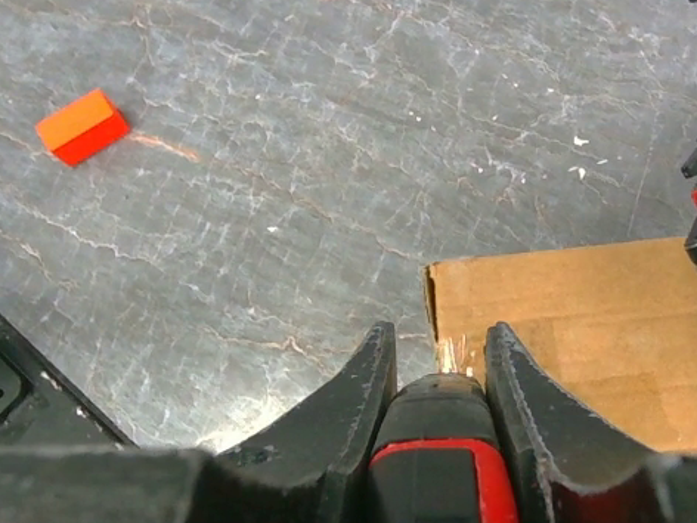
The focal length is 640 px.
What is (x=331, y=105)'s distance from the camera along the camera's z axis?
1.583ft

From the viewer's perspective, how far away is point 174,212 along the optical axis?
47.6 cm

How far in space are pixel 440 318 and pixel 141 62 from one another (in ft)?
1.257

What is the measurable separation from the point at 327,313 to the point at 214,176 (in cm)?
13.3

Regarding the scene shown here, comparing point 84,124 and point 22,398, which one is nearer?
point 22,398

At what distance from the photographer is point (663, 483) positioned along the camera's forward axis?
0.035 metres

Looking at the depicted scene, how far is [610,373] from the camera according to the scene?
21.6 cm

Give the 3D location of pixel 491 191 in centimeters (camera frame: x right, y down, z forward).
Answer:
(10.2, -5.0, 44.3)

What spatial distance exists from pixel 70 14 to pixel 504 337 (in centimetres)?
52.7

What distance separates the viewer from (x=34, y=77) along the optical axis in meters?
0.529

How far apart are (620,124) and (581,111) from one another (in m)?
0.031

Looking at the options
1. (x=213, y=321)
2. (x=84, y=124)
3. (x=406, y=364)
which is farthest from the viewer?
(x=84, y=124)

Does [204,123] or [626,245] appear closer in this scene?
[626,245]

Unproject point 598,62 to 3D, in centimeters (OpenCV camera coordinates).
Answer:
(18.9, -15.1, 46.0)

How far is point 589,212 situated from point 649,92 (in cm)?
10.8

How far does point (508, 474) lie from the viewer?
3.34 inches

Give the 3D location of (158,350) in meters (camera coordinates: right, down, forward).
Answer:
(-0.123, 0.059, 0.447)

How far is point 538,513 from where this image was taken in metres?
0.066

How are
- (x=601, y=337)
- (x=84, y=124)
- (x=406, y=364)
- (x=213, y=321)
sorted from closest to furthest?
(x=601, y=337) < (x=406, y=364) < (x=213, y=321) < (x=84, y=124)

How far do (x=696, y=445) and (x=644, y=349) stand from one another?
3.7cm

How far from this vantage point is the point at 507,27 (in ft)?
1.575

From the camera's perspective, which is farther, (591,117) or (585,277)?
(591,117)

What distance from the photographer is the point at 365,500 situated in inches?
3.29
